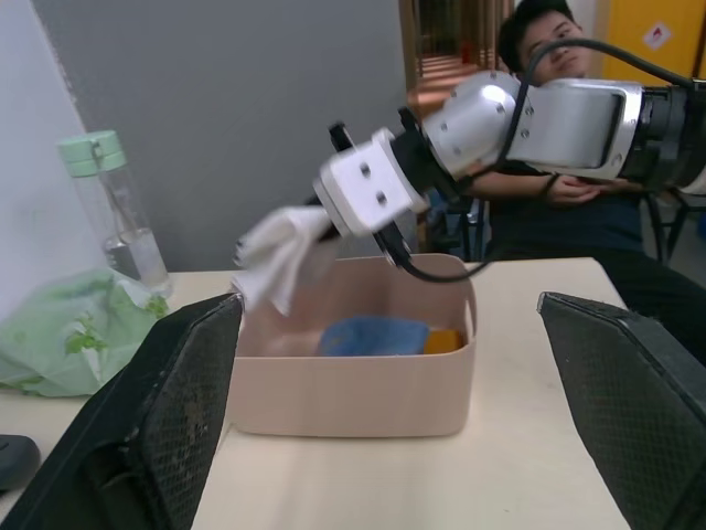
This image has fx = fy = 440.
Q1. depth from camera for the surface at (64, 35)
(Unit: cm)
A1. I'd say 67.8 centimeters.

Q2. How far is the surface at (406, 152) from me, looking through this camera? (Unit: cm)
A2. Roughly 28.5 centimeters.

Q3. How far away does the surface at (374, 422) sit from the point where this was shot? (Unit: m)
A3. Somewhere near 0.346 meters.

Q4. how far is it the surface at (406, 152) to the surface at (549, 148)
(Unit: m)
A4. Around 0.090 meters.

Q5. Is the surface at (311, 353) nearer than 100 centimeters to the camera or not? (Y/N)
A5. Y

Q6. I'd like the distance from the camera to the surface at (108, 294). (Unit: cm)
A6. The depth is 53.9 centimeters.

